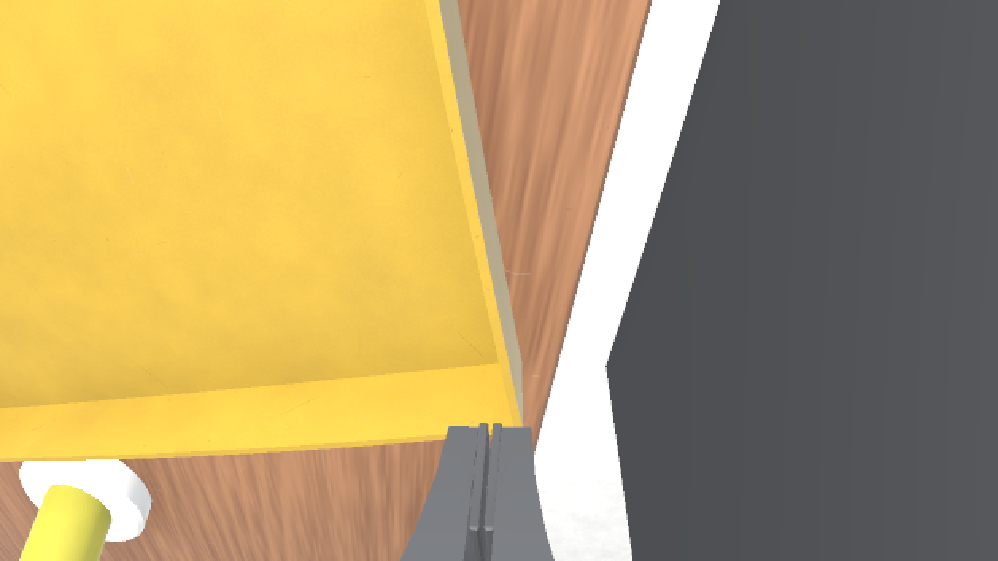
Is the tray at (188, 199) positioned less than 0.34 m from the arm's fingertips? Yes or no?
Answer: Yes
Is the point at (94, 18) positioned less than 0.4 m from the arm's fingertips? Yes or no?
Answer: Yes
